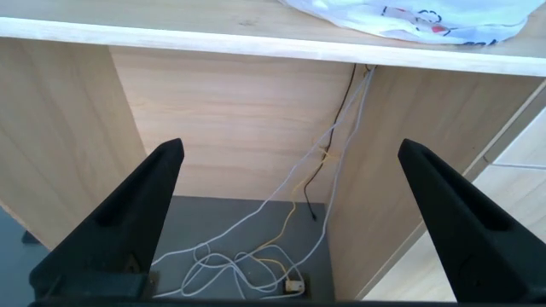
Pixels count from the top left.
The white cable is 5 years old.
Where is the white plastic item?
On top of the desk
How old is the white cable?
5 years
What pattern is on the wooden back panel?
It has a light wood grain pattern.
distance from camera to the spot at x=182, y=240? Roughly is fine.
111 centimeters
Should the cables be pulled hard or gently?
Gently
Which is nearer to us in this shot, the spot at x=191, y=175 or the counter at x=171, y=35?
The counter at x=171, y=35
